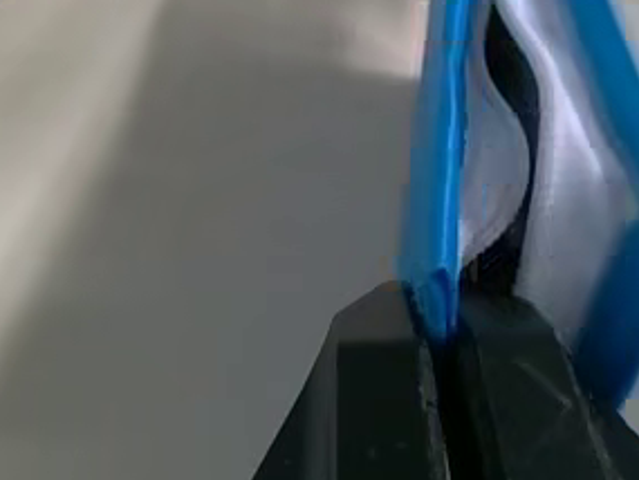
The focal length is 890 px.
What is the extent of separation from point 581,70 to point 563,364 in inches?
1.74

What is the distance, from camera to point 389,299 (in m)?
0.088

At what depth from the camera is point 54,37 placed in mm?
233

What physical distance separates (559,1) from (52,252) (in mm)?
107

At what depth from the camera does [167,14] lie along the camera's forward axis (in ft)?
0.831

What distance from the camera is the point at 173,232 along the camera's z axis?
18.4 centimetres

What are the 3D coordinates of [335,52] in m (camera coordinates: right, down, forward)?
(0.005, -0.054, 0.255)

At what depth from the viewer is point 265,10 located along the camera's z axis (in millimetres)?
266

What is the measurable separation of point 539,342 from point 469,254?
20 mm

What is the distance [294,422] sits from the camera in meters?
0.073

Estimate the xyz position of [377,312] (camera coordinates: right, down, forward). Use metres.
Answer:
(0.006, 0.007, 0.085)

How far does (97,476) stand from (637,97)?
0.320 ft

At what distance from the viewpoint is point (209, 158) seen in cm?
20.5

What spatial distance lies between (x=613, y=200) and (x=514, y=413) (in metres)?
0.030

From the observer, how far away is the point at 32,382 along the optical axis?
150mm

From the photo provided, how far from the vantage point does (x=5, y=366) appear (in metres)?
0.151

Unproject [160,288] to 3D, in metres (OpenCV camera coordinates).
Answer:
(-0.031, 0.009, 0.172)

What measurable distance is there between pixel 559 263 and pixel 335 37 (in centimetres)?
18.3
